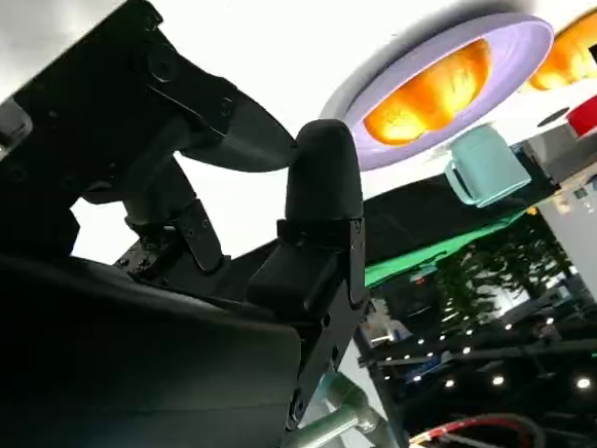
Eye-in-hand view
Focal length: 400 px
(1) How far away does the lavender plate at (x=529, y=40) sit from the point where this was shot in m?
Solution: Seen from the camera, the lavender plate at (x=529, y=40) lies at a depth of 0.3m.
(2) Depth to the teal mug at (x=483, y=162), please. Give it in m.
Solution: The photo places the teal mug at (x=483, y=162) at a depth of 0.5m.
(3) Tell me which of the point at (x=450, y=216) and the point at (x=545, y=344) is more distant from the lens.
Solution: Between the point at (x=450, y=216) and the point at (x=545, y=344), the one lying at greater depth is the point at (x=545, y=344).
(4) How far is the point at (x=506, y=47) from me, looking through this camera in m?
Solution: The range from the camera to the point at (x=506, y=47) is 0.3m.
(5) Compute the norm of the vector from the point at (x=455, y=447) to the teal mug at (x=483, y=162). Give it in m.
Solution: Measured point to point, the point at (x=455, y=447) and the teal mug at (x=483, y=162) are 5.3m apart.
(6) Give the depth of the point at (x=458, y=293) relative to the camera. Give it in m.
Solution: Along the camera's viewing axis, the point at (x=458, y=293) is 4.1m out.
(7) Tell me the distance from the viewpoint to the point at (x=558, y=304). Give it in m.
Solution: The estimated depth of the point at (x=558, y=304) from the camera is 4.1m.
